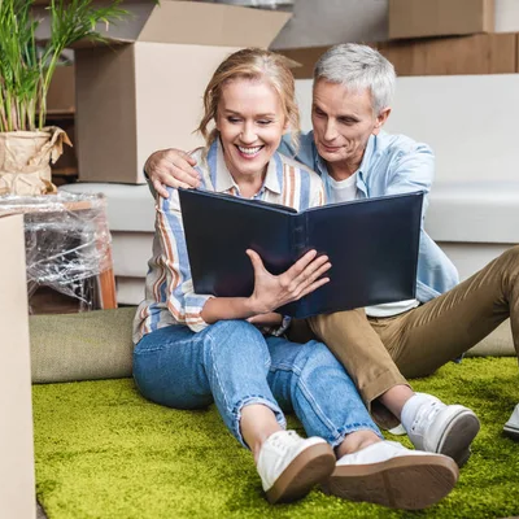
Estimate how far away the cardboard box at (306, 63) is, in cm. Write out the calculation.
Endpoints: (275, 50), (333, 45)
Actual span ~ 21.4 cm
Apparent span = sqrt((333 - 275)**2 + (50 - 45)**2) = 58 px
Focal length ~ 910 px
Distance from the camera = focal length * actual span / apparent span = 910 * 21.4 / 58 = 335.8 cm
